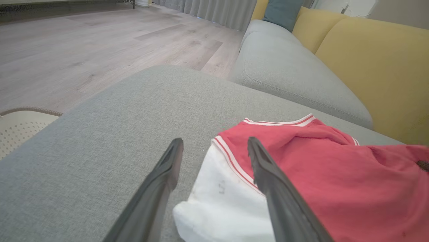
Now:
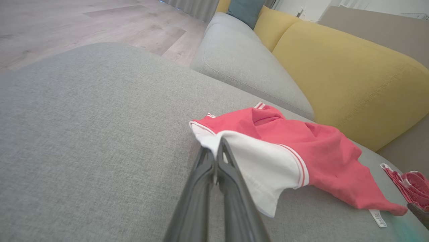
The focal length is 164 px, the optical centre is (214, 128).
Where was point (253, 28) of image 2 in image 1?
[292, 31]
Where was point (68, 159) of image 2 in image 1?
[140, 178]
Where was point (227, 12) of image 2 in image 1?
[263, 18]
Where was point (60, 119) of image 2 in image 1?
[131, 141]
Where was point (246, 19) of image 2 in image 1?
[284, 22]
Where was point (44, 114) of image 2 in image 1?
[119, 136]
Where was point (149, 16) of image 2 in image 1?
[189, 33]
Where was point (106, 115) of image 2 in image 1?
[167, 135]
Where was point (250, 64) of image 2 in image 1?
[294, 71]
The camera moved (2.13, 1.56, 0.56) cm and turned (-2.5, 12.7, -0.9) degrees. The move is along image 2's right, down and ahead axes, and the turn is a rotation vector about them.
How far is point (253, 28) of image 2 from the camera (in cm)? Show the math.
In image 1: (292, 31)
Lens distortion: small
Without the rotation = (292, 31) rotated by (2.5, -12.7, 0.9) degrees = (254, 30)
Shift in y = 30 − 28 = 2 px, too small to triangulate
Depth by eye ≈ 239.7 cm
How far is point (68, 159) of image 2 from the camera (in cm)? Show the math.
In image 1: (140, 178)
Lens distortion: too large to triangulate
Depth by eye ≈ 15.0 cm
